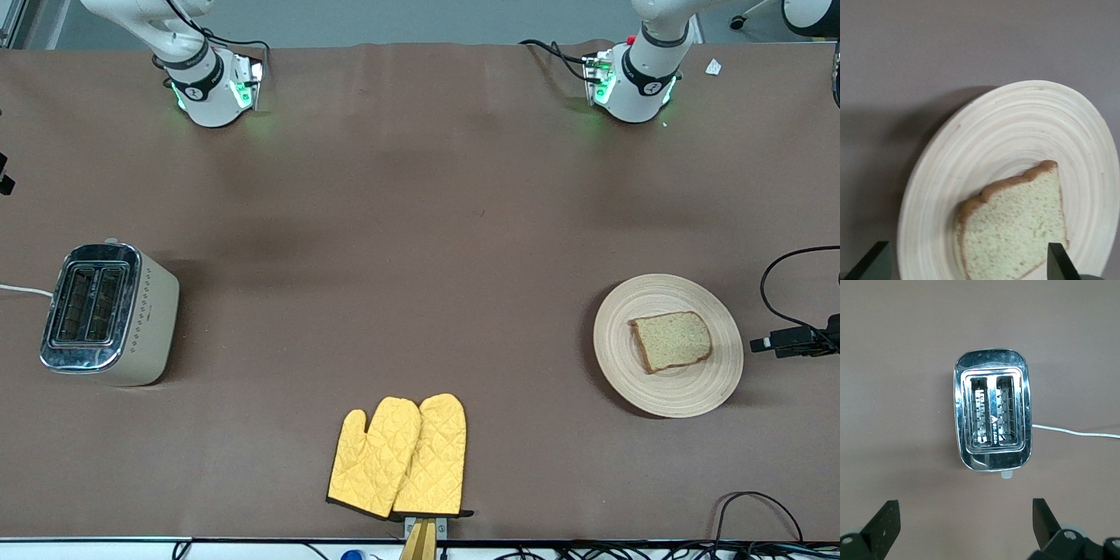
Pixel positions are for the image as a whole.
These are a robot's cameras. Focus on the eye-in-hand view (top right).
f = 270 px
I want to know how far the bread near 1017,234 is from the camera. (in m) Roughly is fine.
0.30 metres

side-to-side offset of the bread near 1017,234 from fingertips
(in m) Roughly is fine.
Right 0.04 metres

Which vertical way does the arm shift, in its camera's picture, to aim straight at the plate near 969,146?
Up

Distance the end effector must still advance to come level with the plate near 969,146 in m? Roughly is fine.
0.10 metres

